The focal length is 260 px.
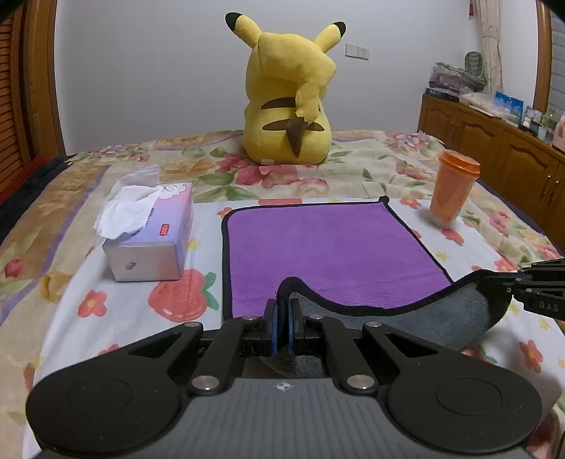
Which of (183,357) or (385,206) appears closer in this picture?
(183,357)

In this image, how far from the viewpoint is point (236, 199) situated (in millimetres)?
487

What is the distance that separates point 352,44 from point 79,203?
1.668 m

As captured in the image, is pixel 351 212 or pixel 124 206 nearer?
pixel 124 206

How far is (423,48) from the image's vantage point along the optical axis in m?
1.273

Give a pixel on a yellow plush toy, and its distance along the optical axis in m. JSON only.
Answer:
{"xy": [290, 102], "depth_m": 0.557}

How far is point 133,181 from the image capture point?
0.304 metres

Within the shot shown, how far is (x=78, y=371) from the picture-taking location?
0.051m

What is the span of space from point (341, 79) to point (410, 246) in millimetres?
1489

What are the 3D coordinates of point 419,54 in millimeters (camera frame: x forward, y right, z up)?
(1305, 943, 1339)

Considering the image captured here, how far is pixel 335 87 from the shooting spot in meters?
1.431

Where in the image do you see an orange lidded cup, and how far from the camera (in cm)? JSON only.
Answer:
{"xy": [454, 191], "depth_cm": 37.4}

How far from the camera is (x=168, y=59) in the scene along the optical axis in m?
1.104

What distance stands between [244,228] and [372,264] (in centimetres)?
18.2

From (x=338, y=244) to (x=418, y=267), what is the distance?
0.116 metres

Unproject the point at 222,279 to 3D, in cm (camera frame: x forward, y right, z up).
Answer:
(28.6, -7.0, -3.8)

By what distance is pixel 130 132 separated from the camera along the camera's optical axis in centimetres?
130.6

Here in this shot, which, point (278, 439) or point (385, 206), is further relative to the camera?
point (385, 206)

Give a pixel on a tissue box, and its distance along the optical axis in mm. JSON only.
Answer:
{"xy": [152, 240], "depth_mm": 249}

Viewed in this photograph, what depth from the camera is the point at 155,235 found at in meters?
0.254

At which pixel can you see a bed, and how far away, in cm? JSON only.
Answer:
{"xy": [117, 311], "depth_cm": 23.4}

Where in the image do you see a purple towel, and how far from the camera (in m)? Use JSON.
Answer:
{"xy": [328, 247], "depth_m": 0.345}
